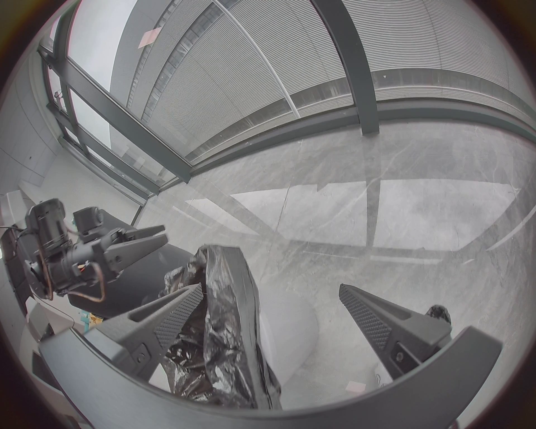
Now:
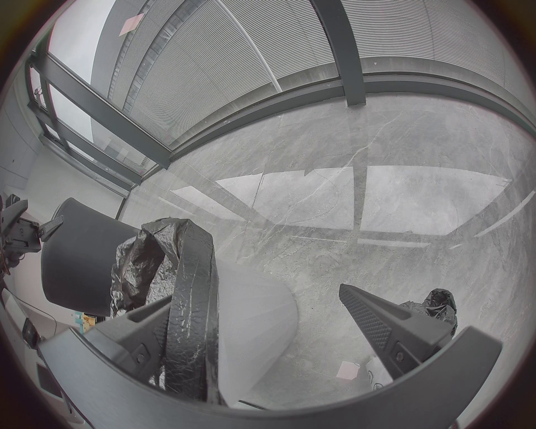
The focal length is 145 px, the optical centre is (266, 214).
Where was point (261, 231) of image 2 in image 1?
[285, 252]
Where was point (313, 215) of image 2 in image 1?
[332, 240]
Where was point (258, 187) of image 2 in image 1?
[281, 211]
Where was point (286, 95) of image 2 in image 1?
[304, 121]
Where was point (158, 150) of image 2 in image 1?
[178, 163]
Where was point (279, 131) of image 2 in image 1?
[300, 157]
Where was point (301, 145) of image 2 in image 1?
[321, 173]
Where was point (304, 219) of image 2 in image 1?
[324, 243]
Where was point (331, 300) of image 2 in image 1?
[346, 314]
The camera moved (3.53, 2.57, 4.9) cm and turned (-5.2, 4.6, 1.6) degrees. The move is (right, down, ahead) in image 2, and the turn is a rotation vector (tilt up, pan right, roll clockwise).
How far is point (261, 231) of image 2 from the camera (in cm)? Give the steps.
Match in image 1: (285, 252)
Lens distortion: small
With the camera's turn undone = (285, 252) rotated by (5.2, -4.6, -1.6) degrees = (274, 238)
Disparity in x = 274 - 261 = 13 px
Pixels from centre = 274 - 266 = 8 px
Depth = (focal length * move right - pixels from centre * move ahead) / disparity = (145 * 3.53 - 8 * 4.9) / 13 = (511.85 - 39.2) / 13 = 472.65 / 13 = 36.4 cm
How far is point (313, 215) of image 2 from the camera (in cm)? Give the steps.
Match in image 1: (332, 240)
Lens distortion: small
With the camera's turn undone = (332, 240) rotated by (5.2, -4.6, -1.6) degrees = (318, 224)
Disparity in y = 224 - 215 = 9 px, too small to triangulate
Estimated depth: about 31.0 cm
